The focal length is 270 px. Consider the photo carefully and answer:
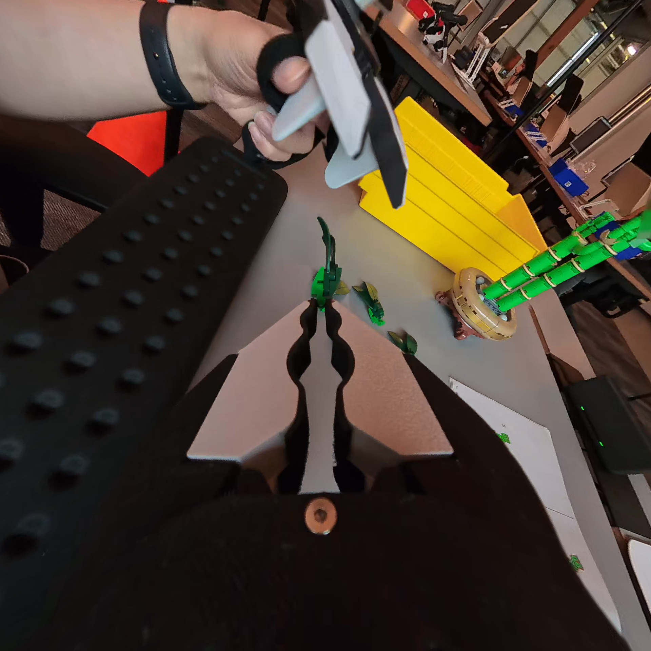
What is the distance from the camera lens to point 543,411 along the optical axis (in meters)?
0.378

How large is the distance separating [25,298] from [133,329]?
0.049m

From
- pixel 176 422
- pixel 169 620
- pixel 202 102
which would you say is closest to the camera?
pixel 169 620

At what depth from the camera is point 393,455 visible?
0.211 feet

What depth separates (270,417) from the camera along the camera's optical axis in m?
0.073

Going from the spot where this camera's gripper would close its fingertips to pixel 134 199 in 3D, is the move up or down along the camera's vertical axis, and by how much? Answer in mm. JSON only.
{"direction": "up", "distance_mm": 78}

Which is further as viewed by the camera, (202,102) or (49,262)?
(202,102)

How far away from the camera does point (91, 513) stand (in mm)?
113

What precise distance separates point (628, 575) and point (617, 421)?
182mm

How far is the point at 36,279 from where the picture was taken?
0.144 meters

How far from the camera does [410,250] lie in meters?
0.414

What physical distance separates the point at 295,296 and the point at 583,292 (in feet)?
8.366

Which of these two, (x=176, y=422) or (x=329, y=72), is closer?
(x=176, y=422)

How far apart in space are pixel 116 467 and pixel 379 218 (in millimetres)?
398

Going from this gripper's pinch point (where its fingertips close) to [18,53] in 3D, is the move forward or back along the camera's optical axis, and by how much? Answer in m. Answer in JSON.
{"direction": "forward", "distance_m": 0.057}

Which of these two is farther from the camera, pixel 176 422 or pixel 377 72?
pixel 377 72

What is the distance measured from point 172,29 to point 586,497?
0.621 metres

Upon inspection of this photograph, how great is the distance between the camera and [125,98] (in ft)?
0.783

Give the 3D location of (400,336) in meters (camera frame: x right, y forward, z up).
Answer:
(0.084, 0.304, -0.012)

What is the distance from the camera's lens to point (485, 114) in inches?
49.52

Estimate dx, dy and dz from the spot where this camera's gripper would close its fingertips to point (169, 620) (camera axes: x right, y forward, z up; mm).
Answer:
(-21, -114, -55)

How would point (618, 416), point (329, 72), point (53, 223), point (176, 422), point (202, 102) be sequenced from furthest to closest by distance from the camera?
point (53, 223) > point (618, 416) > point (202, 102) > point (329, 72) > point (176, 422)

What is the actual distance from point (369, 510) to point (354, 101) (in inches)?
6.16

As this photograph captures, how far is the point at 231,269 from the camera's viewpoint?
20.9 cm

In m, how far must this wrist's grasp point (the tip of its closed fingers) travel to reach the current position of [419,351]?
0.193

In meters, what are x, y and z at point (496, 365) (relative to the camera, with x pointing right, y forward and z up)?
(0.237, 0.378, -0.055)

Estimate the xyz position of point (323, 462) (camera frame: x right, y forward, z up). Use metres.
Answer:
(-0.001, 0.194, -0.097)
